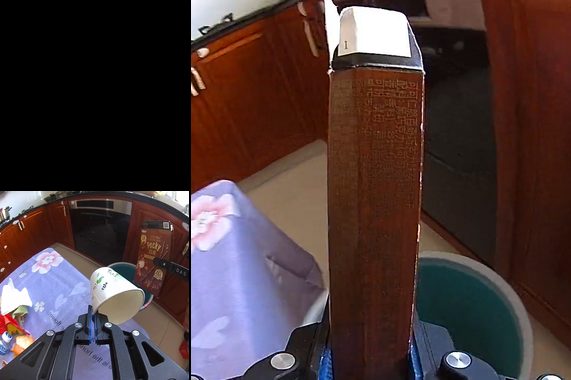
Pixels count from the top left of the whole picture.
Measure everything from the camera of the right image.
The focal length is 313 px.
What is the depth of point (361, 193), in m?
0.072
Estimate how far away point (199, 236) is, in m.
0.410
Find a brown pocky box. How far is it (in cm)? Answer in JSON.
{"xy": [374, 227], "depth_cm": 7.4}
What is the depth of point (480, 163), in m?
0.521
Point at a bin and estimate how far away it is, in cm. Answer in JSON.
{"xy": [475, 302], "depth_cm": 34.8}
